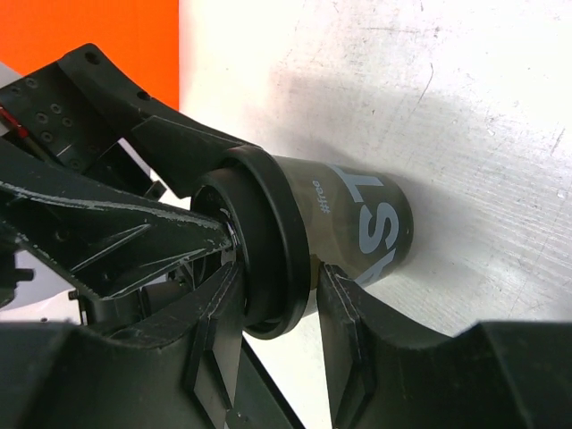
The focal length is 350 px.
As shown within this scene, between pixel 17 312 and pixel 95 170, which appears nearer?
pixel 95 170

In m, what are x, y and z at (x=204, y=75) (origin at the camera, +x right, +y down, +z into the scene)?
(-0.096, -0.166, 0.422)

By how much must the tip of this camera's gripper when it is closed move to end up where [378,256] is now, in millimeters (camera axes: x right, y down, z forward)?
(49, 2, 24)

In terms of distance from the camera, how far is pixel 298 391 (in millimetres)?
310

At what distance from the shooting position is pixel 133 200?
0.492ft

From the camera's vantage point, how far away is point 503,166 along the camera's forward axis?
156 millimetres

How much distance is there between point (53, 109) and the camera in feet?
0.59

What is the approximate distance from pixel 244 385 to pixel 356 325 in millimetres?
348

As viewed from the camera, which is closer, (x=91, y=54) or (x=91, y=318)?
(x=91, y=54)

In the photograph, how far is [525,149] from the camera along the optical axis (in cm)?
14.9

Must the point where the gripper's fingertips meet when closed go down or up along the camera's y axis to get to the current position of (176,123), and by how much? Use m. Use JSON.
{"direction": "up", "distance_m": 0.067}

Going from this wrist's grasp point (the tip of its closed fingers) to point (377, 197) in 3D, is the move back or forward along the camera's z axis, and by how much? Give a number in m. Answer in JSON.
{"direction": "forward", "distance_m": 0.029}

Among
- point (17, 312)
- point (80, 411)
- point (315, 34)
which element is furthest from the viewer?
point (17, 312)

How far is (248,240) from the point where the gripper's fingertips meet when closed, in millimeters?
22

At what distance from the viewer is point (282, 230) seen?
0.13 m

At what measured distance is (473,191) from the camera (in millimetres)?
169

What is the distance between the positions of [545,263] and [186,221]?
0.500 feet

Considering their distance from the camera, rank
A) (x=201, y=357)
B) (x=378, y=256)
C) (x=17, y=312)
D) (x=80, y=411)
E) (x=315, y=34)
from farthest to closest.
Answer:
1. (x=17, y=312)
2. (x=315, y=34)
3. (x=378, y=256)
4. (x=201, y=357)
5. (x=80, y=411)

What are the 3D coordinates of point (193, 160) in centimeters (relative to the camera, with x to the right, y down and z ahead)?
(-5.1, -3.0, 19.8)

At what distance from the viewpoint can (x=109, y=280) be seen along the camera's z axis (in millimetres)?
176

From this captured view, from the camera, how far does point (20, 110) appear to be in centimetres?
16.6

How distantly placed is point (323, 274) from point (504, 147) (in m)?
0.10

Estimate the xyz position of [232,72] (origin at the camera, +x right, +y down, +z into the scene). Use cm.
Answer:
(-5.3, -14.5, 36.1)

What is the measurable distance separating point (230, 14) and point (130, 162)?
223 mm

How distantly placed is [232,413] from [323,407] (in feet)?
0.66

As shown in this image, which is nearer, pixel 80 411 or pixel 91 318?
pixel 80 411

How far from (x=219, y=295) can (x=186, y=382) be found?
0.141 feet
